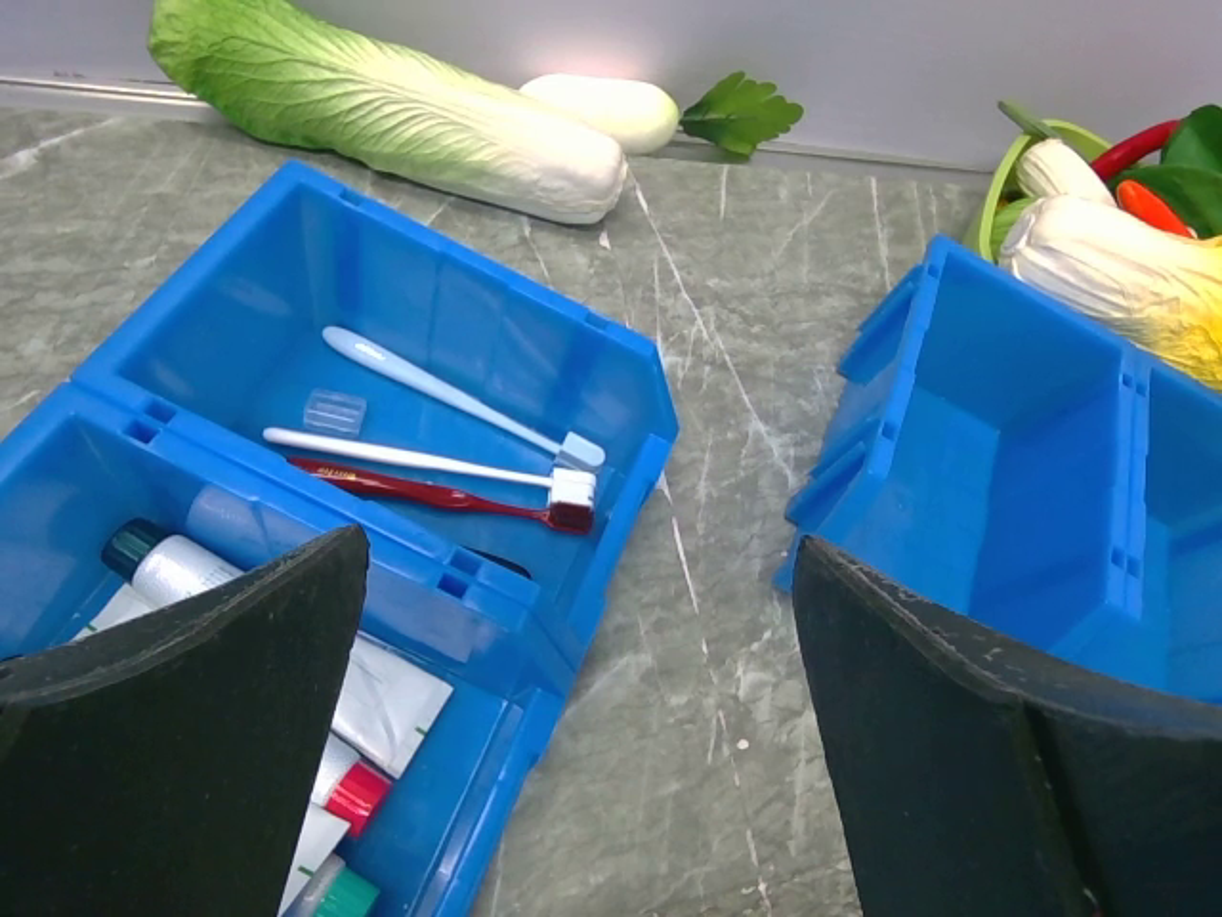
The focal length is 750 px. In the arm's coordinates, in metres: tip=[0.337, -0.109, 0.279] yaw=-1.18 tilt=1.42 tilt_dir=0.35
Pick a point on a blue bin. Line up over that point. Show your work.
Blue bin: at (149, 430)
Where the gripper would land: (452, 756)
Offset right in the picture: about -0.140 m
Offset up in the picture: about 0.096 m
Picture right, in the arm's axes = (cos(yaw), sin(yaw)) = (cos(-1.18), sin(-1.18)) = (0.381, -0.925)
Picture up, in the arm's axes = (-sin(yaw), cos(yaw)) = (0.925, 0.381)
Move = offset right * picture right + offset up * picture up = -0.140 * (0.381, -0.925) + 0.096 * (0.925, 0.381) = (0.035, 0.166) m
Goal = tip + move = (0.337, -0.109) + (0.035, 0.166) = (0.372, 0.057) m
Length of the move = sqrt(0.035^2 + 0.166^2) = 0.170 m
Lined up before moving (within 0.02 m)? 0.170 >= 0.02, so no
